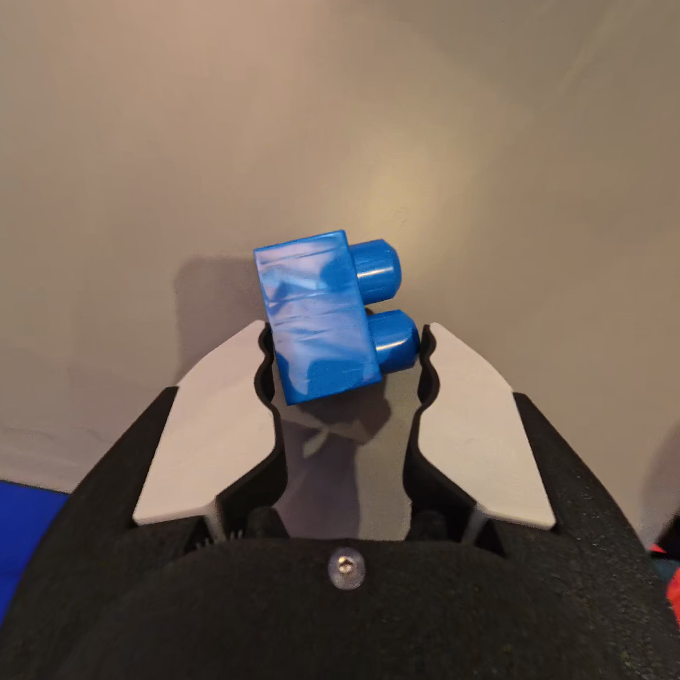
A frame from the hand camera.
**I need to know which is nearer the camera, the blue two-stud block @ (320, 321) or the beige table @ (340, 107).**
the blue two-stud block

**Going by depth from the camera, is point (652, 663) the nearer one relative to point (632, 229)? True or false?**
true

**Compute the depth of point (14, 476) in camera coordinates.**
0.183 metres

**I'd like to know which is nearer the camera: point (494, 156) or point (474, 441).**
point (474, 441)

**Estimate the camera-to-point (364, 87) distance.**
0.149 metres

